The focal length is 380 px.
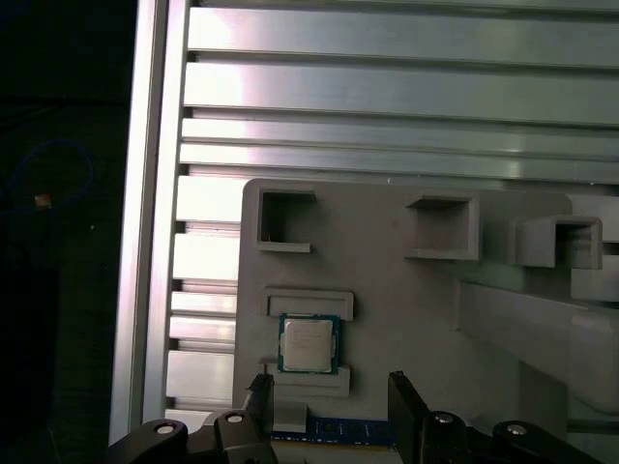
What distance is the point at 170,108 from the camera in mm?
264

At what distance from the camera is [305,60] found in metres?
0.267

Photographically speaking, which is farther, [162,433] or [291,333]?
[291,333]

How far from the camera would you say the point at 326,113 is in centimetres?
26.3

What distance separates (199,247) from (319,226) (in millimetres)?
83

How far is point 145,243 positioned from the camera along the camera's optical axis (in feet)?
0.864

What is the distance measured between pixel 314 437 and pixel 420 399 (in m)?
0.130

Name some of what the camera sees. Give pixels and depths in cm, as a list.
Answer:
- cpu (309,343): 23.6 cm

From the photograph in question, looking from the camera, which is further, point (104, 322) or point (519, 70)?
point (104, 322)

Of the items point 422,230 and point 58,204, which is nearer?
point 422,230

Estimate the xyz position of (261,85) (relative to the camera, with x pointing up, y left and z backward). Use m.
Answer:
(0.105, 0.033, -0.264)

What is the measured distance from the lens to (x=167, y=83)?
26.5cm

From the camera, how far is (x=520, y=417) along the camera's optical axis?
9.70 inches

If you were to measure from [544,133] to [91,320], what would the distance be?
122.8 centimetres

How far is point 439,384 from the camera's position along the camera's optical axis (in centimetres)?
24.8

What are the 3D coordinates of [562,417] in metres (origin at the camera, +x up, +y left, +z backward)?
(-0.118, -0.164, -0.246)

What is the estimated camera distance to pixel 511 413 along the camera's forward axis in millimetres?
246

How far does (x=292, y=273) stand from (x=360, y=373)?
0.259ft
